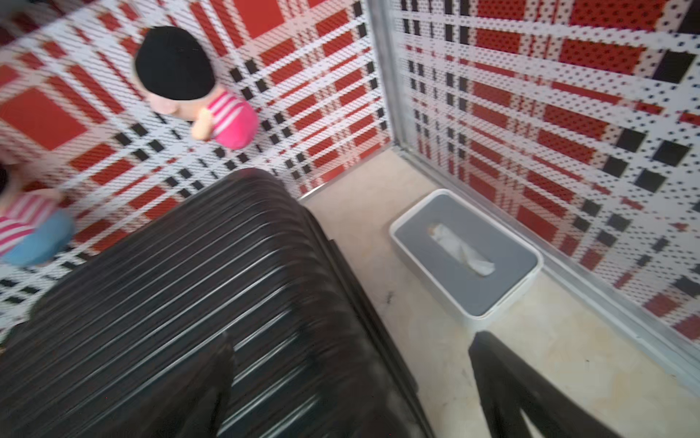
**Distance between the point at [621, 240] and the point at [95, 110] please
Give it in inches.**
About 30.0 in

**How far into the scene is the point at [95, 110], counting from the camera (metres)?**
About 0.389 m

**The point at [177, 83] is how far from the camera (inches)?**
About 13.4 in

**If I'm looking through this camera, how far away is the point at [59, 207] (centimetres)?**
About 43.8 cm

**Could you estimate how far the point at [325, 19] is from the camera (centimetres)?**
About 45.0 cm

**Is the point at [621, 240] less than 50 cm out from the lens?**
Yes

